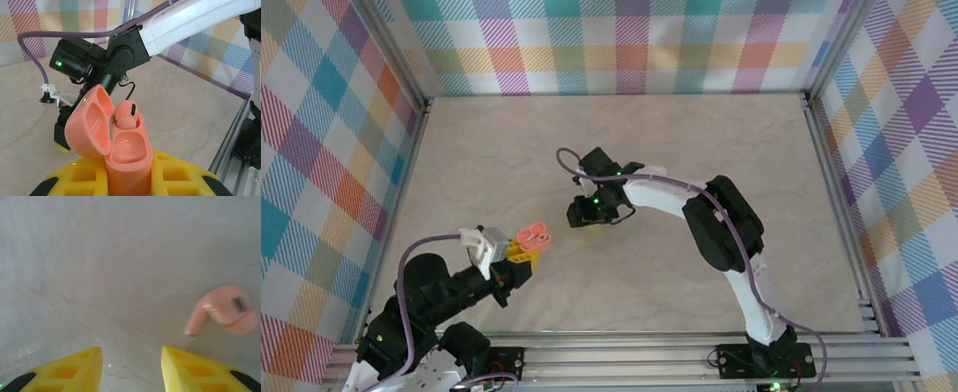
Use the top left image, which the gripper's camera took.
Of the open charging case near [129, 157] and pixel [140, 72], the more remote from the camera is pixel [140, 72].
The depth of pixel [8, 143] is 13.9 inches.
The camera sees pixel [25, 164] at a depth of 12.8 inches.
